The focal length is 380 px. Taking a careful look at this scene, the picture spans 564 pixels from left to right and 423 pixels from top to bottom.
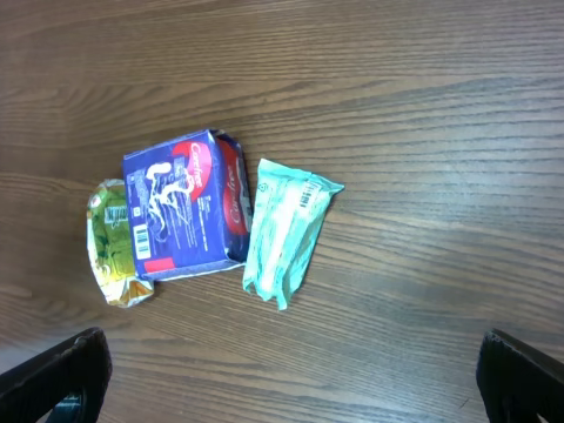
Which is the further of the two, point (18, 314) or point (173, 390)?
point (18, 314)

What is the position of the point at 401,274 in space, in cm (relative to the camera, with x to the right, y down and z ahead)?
(10.4, 5.5, 32.8)

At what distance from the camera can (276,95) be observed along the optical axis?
383 mm

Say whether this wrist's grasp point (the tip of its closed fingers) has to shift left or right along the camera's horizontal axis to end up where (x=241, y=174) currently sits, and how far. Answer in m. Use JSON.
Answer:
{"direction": "left", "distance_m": 0.042}

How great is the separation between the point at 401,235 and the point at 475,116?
0.115 m

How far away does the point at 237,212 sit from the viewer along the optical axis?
0.358 meters

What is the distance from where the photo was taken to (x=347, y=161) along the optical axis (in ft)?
1.151

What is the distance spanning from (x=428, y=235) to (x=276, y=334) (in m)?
0.174

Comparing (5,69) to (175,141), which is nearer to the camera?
(175,141)

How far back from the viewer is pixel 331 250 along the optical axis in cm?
35.5

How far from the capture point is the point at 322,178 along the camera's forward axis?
35.8 centimetres

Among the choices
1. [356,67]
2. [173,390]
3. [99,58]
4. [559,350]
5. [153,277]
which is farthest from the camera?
[99,58]

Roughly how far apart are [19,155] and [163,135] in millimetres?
272

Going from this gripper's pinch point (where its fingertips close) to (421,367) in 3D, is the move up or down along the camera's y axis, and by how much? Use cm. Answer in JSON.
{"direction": "down", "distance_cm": 9.8}

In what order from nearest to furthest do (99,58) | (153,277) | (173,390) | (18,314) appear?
(153,277), (173,390), (99,58), (18,314)

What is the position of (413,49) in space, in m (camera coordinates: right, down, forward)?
(0.114, -0.141, 0.328)

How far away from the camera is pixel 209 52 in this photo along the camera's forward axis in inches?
16.54

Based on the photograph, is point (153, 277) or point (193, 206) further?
point (153, 277)

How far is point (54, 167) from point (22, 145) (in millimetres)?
80

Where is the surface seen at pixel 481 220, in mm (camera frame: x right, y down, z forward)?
(161, 7, 302)

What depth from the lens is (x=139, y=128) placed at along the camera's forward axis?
461mm

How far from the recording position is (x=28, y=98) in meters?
0.554

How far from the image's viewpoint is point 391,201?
33.3cm

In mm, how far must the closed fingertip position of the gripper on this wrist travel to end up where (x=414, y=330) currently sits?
262

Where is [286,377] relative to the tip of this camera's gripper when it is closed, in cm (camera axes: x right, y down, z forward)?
(0.2, 12.8, 27.8)

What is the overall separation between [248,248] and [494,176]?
8.69 inches

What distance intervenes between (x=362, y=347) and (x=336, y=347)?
0.024 m
